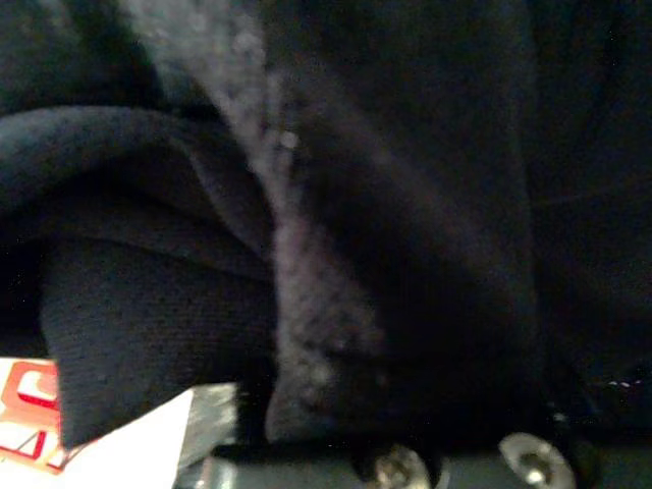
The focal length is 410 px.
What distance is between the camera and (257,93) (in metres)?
0.064

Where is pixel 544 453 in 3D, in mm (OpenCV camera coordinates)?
(33, 32, 61)

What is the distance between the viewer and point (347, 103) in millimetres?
64

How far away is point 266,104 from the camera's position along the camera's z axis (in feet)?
0.210

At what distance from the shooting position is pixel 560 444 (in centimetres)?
6.4

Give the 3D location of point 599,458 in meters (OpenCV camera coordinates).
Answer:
(0.040, 0.032, 0.060)

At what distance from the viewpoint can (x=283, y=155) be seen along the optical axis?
0.208 ft

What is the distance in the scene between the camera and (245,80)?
6.5 centimetres

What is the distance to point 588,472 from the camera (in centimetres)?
6.1

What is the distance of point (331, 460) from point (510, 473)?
0.026 m

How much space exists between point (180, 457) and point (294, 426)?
0.017m

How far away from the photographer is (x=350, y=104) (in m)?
0.064

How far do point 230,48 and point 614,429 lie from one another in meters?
0.084

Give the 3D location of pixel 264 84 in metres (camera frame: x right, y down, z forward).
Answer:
(-0.010, -0.024, 0.064)

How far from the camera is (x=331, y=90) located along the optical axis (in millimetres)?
64

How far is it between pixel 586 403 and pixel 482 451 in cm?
2.1
